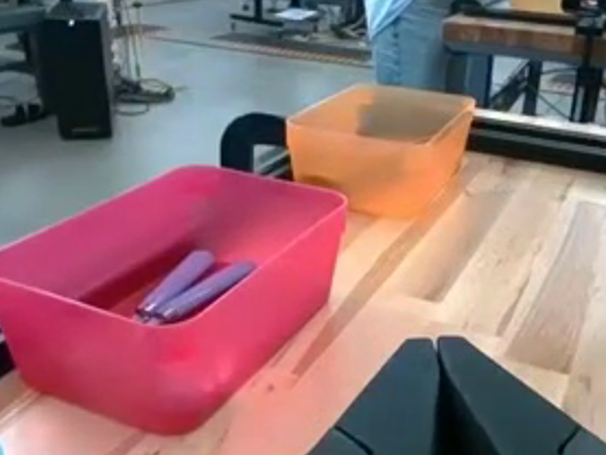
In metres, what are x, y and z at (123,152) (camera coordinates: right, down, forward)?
(-0.874, -0.370, 3.620)

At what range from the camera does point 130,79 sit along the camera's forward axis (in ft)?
14.804

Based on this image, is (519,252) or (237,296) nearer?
(237,296)

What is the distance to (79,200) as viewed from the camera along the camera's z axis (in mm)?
3048

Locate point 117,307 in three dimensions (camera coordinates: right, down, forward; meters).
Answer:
(-0.113, 0.049, 0.448)

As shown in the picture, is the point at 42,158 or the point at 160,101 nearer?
the point at 42,158

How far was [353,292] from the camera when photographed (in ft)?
1.553

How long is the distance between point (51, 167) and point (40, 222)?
2.139 feet

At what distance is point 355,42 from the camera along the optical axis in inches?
232.02

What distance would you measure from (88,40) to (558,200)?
11.484ft

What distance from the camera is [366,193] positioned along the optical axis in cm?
58.1

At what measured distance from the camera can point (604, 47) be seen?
5.329 feet

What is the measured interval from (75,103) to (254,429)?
3760 mm

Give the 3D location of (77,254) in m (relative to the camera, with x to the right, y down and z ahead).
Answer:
(-0.129, 0.016, 0.425)

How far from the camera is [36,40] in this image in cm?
375.0

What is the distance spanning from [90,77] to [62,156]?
1.693 feet

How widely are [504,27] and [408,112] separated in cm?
111.9

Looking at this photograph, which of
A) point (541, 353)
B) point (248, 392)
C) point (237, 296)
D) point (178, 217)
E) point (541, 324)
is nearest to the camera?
point (237, 296)

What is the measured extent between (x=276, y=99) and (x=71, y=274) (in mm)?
4085

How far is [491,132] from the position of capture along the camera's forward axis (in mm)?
764

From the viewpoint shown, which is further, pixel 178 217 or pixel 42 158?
pixel 42 158

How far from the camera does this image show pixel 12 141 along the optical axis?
3729mm

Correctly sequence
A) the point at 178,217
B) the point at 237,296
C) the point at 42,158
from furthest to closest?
the point at 42,158, the point at 178,217, the point at 237,296
